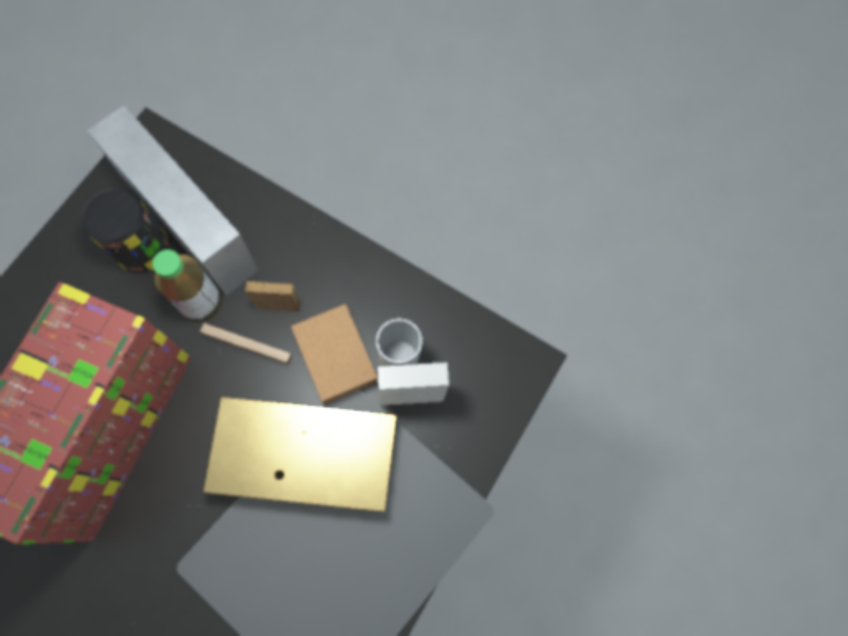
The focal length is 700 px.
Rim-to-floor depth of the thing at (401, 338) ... 4 inches
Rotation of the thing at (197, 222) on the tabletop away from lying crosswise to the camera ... 48 degrees
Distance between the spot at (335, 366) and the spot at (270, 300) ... 5 inches
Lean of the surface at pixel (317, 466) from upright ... 90 degrees
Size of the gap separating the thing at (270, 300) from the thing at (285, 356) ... 2 inches
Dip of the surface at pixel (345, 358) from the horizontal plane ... 0 degrees
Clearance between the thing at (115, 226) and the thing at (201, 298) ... 2 inches
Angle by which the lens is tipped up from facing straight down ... 17 degrees
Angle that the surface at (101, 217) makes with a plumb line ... 90 degrees
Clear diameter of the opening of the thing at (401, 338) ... 2 inches
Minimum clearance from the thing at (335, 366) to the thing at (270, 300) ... 1 inch
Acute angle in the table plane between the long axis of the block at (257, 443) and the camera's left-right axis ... 6 degrees
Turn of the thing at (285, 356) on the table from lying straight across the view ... 19 degrees
